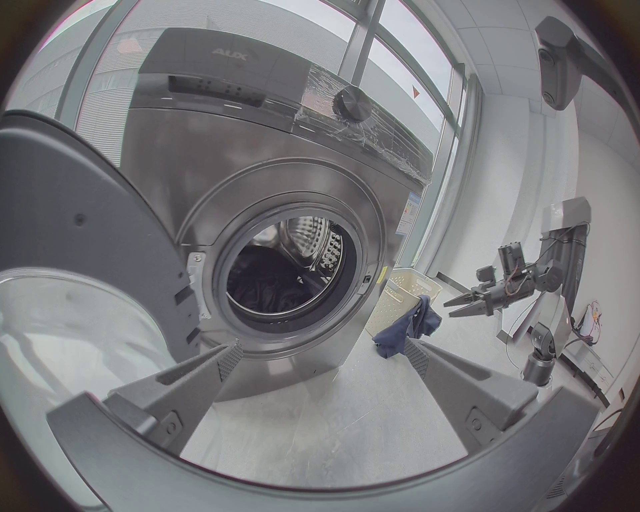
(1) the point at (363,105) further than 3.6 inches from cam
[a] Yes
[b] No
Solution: [a]
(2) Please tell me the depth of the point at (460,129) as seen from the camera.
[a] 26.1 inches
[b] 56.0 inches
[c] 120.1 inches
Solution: [b]
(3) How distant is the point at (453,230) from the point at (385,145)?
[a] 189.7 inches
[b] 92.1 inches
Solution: [b]
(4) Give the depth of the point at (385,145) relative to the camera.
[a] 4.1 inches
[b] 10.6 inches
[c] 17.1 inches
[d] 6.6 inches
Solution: [b]
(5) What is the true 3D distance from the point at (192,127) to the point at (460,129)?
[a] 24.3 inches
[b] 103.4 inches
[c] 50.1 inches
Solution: [b]
